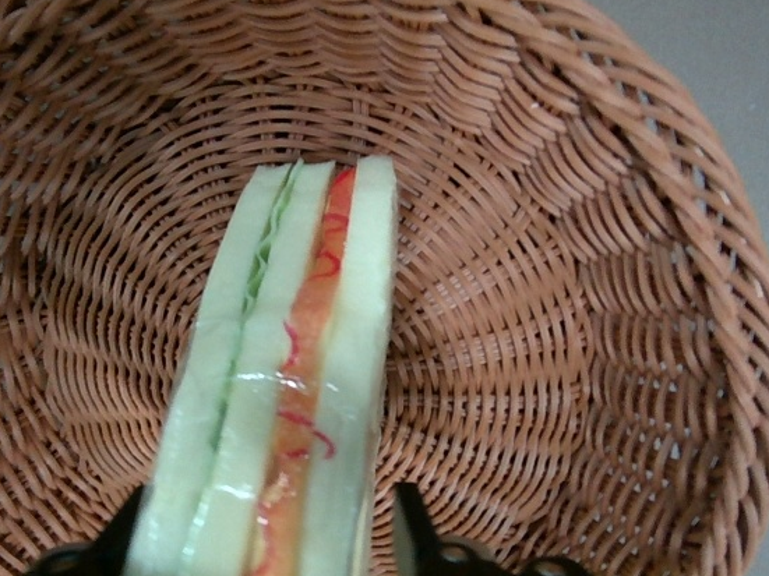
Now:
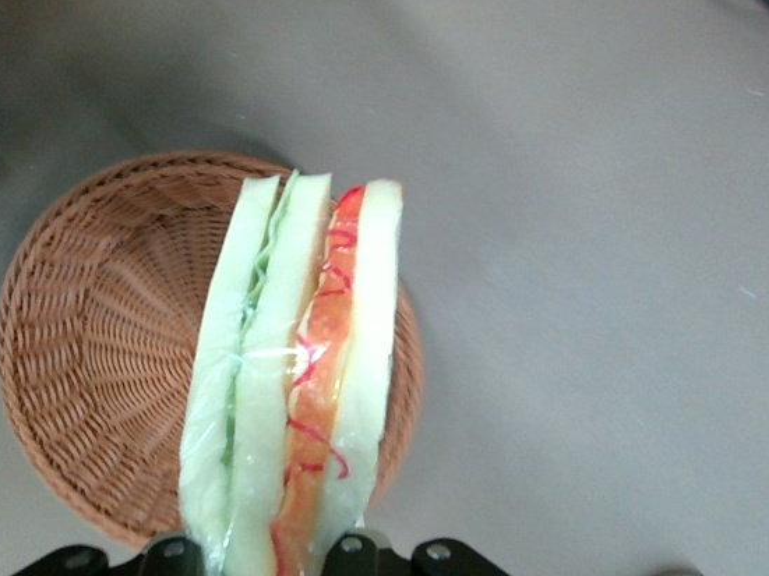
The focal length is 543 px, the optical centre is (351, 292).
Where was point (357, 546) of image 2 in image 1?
on the gripper
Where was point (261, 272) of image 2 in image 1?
moved
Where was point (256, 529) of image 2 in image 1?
moved
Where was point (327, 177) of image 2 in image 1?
moved
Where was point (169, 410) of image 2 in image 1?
hidden
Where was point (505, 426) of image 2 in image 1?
out of view
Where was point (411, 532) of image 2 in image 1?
out of view
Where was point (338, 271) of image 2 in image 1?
moved
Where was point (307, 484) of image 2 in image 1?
moved
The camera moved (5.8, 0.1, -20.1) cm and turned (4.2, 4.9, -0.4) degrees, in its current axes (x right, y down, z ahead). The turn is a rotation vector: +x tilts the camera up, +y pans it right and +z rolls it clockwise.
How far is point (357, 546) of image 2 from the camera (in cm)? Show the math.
In image 1: it moves with the camera, so can't triangulate
Depth by eye ≈ 10.5 cm
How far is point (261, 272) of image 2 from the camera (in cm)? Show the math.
In image 1: it moved, so can't triangulate
Depth by eye ≈ 13.1 cm
